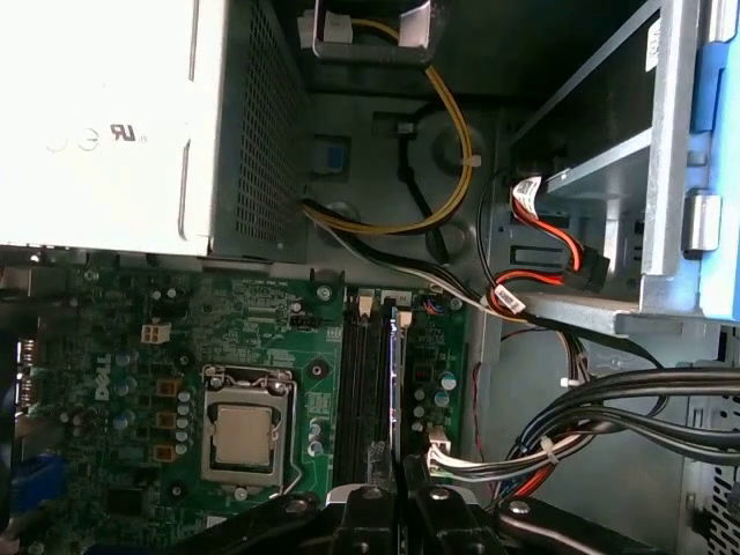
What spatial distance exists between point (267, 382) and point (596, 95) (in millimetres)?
204

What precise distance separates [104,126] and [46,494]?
0.235m

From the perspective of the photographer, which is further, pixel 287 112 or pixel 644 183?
pixel 287 112

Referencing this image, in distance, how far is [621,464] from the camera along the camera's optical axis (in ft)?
0.910

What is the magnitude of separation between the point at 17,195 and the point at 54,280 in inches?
6.21

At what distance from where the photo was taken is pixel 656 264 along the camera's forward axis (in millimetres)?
105

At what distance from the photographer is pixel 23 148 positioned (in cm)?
11.3

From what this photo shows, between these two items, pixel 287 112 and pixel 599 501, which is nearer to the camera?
pixel 287 112

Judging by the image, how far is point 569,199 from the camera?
204 millimetres

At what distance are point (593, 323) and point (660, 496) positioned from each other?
0.721ft

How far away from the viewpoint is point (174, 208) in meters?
0.113

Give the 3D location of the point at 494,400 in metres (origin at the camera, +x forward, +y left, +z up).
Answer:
(0.269, -0.074, -0.069)

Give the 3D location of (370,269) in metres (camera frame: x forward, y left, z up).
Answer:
(0.262, -0.001, 0.008)

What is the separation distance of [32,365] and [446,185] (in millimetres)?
255

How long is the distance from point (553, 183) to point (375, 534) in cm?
15.4

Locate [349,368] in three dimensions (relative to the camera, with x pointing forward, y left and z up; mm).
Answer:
(250, 10, -46)

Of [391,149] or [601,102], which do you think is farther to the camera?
[391,149]

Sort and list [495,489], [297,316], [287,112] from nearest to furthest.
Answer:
[287,112]
[495,489]
[297,316]

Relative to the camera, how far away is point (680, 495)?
0.276m

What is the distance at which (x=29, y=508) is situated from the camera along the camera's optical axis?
0.239 m

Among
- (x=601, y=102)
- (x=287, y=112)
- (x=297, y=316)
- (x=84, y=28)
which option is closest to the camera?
(x=84, y=28)

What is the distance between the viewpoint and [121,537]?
0.851ft

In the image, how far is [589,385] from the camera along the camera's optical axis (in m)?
0.199
